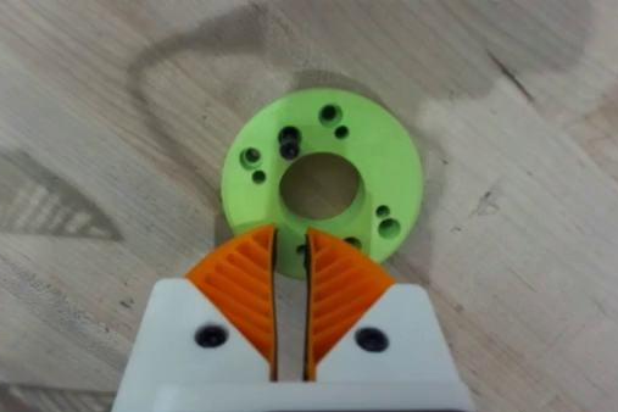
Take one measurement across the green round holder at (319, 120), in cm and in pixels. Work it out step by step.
Actual span ~ 8.6 cm
Opposite edges: (222, 200), (418, 160)
Apparent span = sqrt((418 - 222)**2 + (200 - 160)**2) = 200 px
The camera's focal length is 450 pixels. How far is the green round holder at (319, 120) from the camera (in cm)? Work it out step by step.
Distance = focal length * actual span / apparent span = 450 * 8.6 / 200 = 19.4 cm
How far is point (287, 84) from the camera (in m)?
0.199
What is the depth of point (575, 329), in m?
0.237
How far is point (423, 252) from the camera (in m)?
0.225
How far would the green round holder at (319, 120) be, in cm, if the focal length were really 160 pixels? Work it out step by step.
Distance = focal length * actual span / apparent span = 160 * 8.6 / 200 = 6.9 cm
